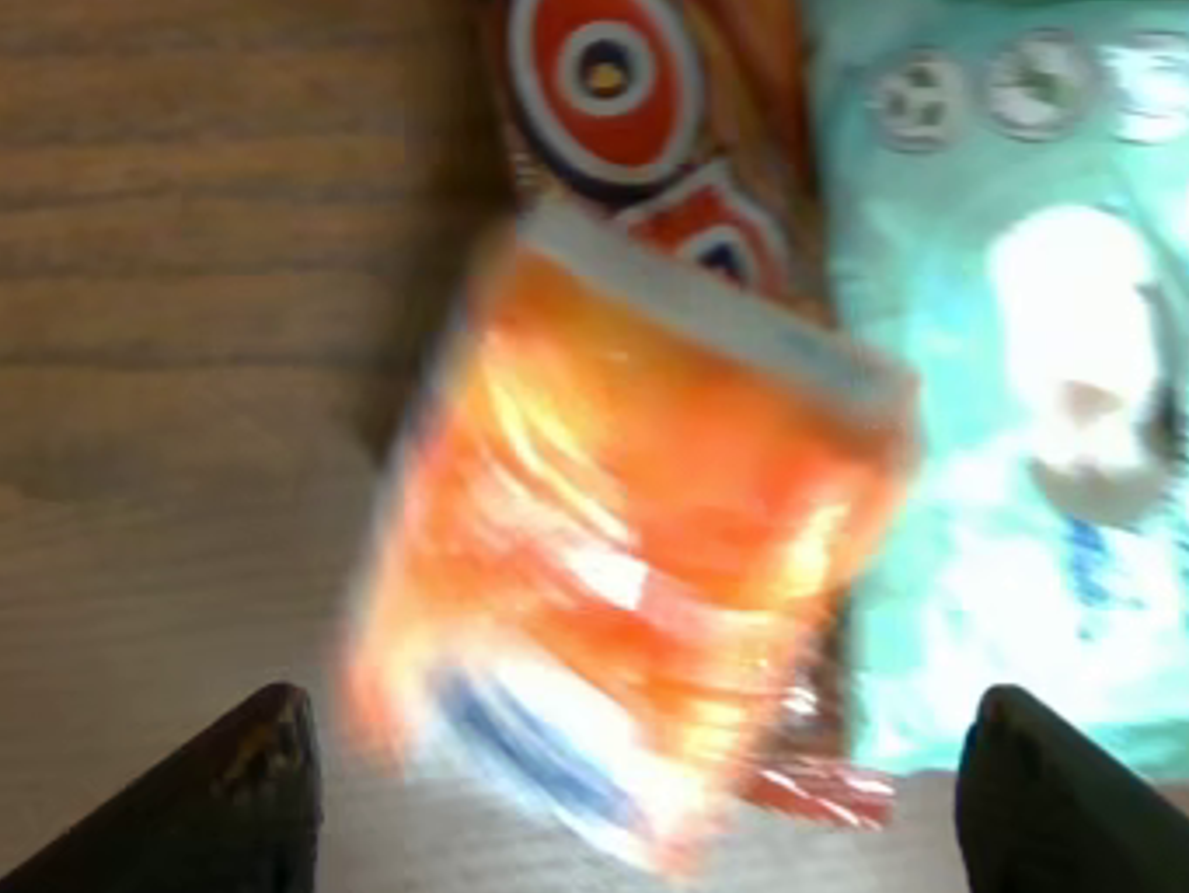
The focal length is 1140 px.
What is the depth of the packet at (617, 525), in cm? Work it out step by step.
Physical span ≈ 6.2 cm
Opposite edges: (492, 778), (735, 291)
Apparent span = sqrt((735 - 492)^2 + (778 - 291)^2) = 544 px
Distance = focal length * physical span / apparent span = 1140 * 6.2 / 544 = 13.0 cm
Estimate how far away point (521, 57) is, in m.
0.152
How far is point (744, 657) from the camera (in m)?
0.122
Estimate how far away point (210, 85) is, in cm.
17.1
